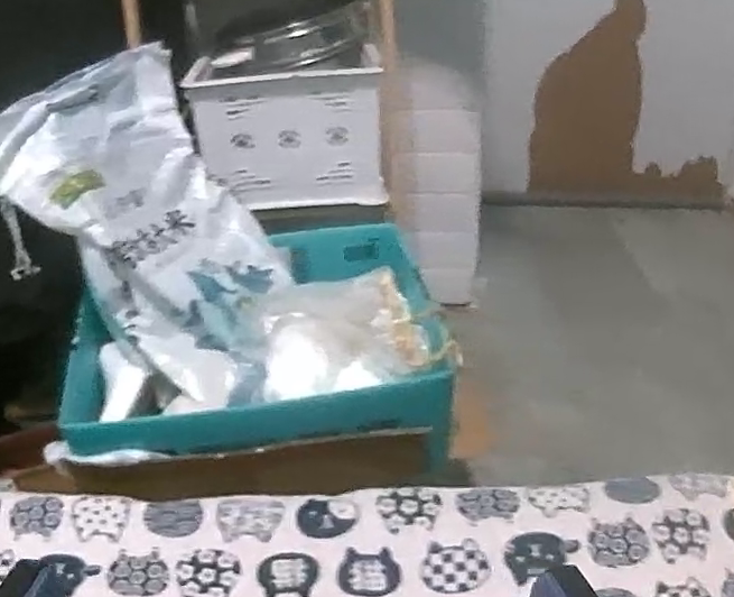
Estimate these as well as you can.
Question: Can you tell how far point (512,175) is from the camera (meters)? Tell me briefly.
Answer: The depth is 1.69 m.

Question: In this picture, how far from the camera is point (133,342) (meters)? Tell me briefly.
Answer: About 0.63 m from the camera.

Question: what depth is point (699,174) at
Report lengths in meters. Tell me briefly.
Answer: Roughly 1.69 m.

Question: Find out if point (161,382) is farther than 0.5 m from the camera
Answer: yes

